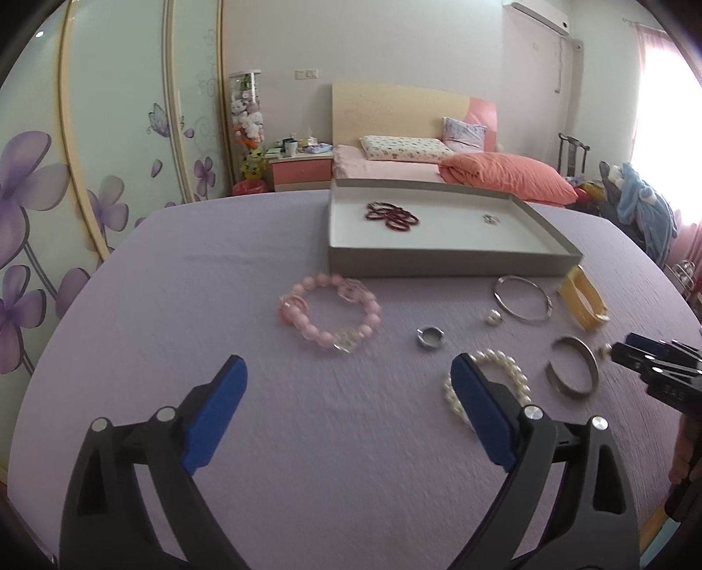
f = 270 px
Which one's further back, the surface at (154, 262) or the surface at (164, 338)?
the surface at (154, 262)

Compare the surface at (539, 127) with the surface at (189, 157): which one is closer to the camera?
the surface at (189, 157)

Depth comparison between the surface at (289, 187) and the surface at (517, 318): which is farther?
the surface at (289, 187)

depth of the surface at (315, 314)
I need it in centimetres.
22 cm

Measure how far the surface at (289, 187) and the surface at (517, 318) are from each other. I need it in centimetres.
195 cm

